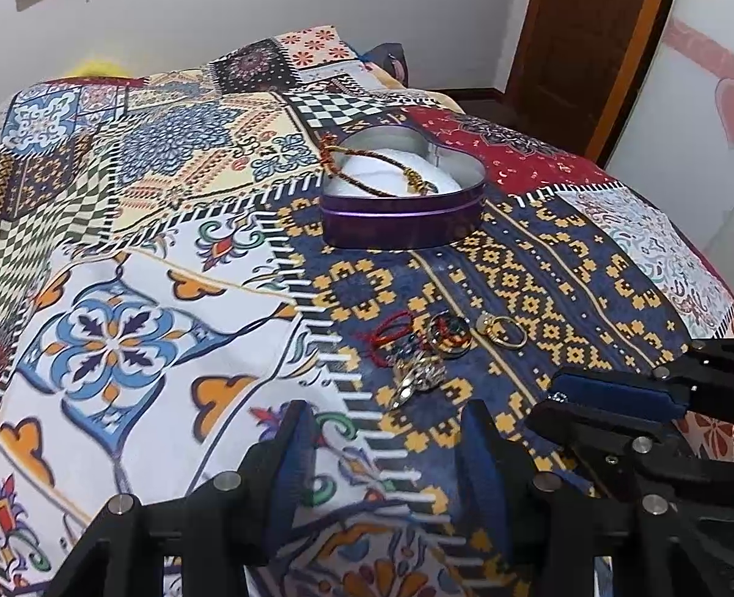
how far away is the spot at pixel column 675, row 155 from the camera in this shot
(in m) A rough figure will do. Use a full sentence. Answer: Measured from the camera, the spot at pixel column 675, row 155 is 0.76 meters away.
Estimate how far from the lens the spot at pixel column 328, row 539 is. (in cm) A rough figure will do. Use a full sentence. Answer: Seen from the camera, the spot at pixel column 328, row 539 lies at a depth of 10 centimeters.
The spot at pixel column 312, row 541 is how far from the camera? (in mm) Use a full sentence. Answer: The spot at pixel column 312, row 541 lies at roughly 97 millimeters from the camera.
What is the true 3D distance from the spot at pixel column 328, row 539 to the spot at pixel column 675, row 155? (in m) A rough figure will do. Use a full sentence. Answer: As the crow flies, the spot at pixel column 328, row 539 to the spot at pixel column 675, row 155 is 1.23 meters.
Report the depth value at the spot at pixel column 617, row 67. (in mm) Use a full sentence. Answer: The estimated depth of the spot at pixel column 617, row 67 from the camera is 1188 millimeters.
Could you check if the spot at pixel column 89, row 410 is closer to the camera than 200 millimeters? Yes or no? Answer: Yes.
